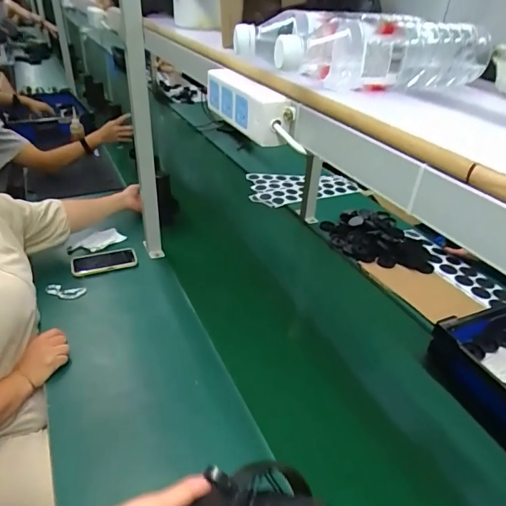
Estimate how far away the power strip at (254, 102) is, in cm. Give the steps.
Edge pixels: (207, 88), (289, 130)
True size ≈ 11.3 cm
Apparent size = √((289 − 207)² + (130 − 88)²) = 92 px
Focal length ≈ 410 px
Distance from the camera = focal length × true size ÷ apparent size = 410 × 11.3 ÷ 92 = 50.4 cm
